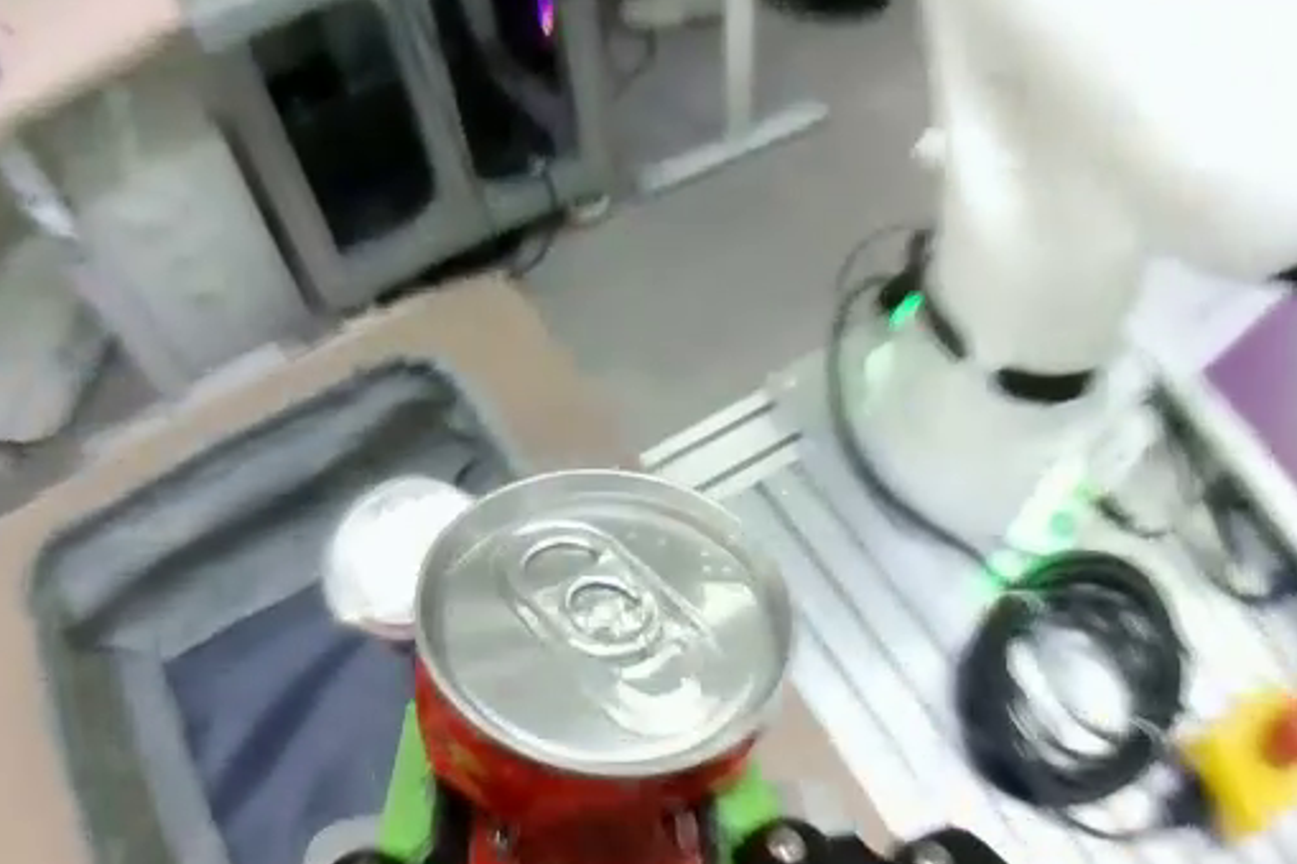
For my lab report, what is the width of the can @ <602, 615>?
(A) 7.8 inches (B) 1.9 inches (C) 3.8 inches (D) 16.1 inches
Answer: B
i need the depth for the can @ <602, 615>
(A) 2.5 inches (B) 1.4 inches (C) 4.6 inches
Answer: C
